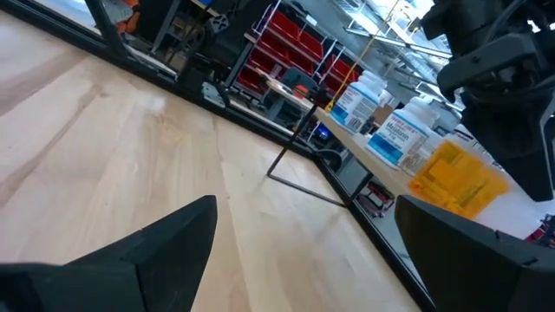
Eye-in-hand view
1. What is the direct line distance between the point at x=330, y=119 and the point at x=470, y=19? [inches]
I'd say 7.8 inches.
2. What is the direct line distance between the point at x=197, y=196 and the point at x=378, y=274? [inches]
I'd say 11.6 inches.
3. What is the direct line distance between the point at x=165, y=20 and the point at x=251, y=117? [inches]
I'd say 151.4 inches.
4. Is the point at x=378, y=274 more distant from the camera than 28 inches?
No.
